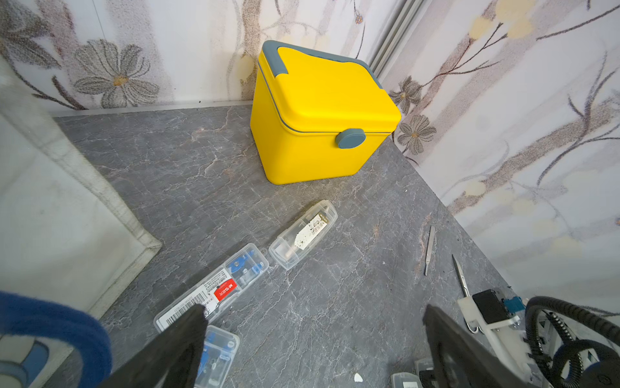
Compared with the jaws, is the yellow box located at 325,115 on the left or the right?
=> right
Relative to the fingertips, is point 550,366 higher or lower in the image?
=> lower
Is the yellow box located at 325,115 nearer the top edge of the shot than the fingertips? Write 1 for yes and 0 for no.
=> 1
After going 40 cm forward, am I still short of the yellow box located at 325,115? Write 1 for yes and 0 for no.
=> 0
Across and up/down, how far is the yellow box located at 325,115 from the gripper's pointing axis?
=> 1.4 cm right / 4.5 cm up
